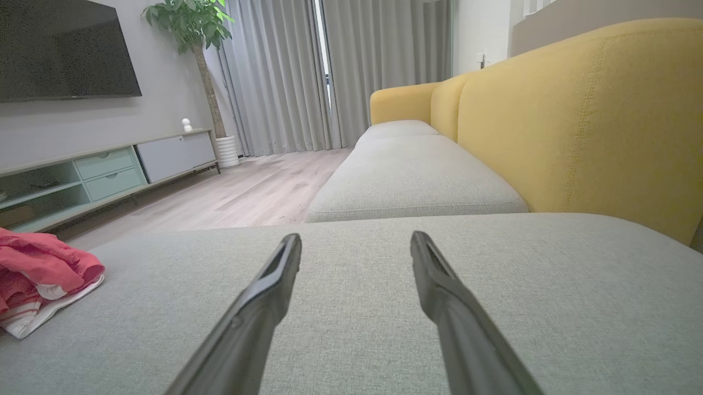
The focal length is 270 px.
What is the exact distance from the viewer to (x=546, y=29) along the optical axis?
1.114 metres

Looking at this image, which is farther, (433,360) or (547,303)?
(547,303)

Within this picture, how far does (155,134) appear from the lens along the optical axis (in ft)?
8.449

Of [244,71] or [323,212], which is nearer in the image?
[323,212]

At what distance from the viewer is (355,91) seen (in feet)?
11.301

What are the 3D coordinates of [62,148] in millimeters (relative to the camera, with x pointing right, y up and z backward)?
(-2062, 504, -1831)

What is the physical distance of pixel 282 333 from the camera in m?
0.255

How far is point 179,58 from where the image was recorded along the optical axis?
288.8 cm

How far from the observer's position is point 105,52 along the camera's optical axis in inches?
79.88

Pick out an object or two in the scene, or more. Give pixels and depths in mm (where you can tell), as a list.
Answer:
- garment [39,275]
- potted plant [191,32]: 2723 mm
- TV cabinet [99,176]: 1779 mm

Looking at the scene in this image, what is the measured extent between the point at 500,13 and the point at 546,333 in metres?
2.017

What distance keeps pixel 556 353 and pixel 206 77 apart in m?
3.704

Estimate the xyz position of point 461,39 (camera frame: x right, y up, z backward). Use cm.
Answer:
(107.0, 176.3, -260.4)

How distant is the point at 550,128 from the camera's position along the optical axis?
1.863 feet

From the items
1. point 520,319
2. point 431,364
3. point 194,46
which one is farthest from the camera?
point 194,46

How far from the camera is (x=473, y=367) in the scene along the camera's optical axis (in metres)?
0.060

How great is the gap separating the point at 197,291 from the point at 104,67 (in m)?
2.755

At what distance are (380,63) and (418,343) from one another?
3.667 m
